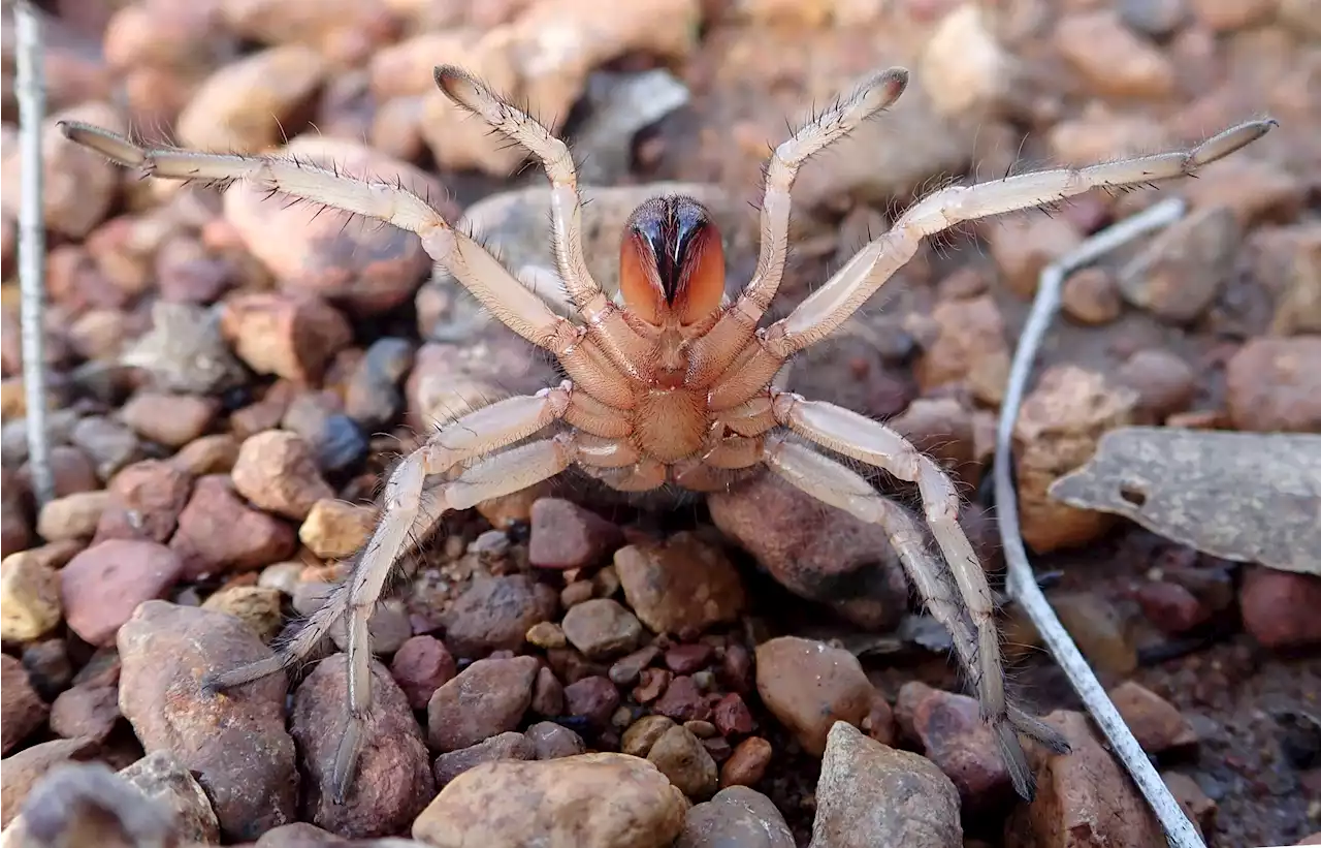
- distance from camera to the large rock at [555, 806]?
- 3.9cm.
- distance from camera to point [513, 594]?
- 5.3cm.
- distance from camera to the spider?
- 5.3cm.
- distance from camera to the small pebble at [377, 762]?
- 4.4cm.
- distance from camera to point [1197, 693]?
- 5.3cm.
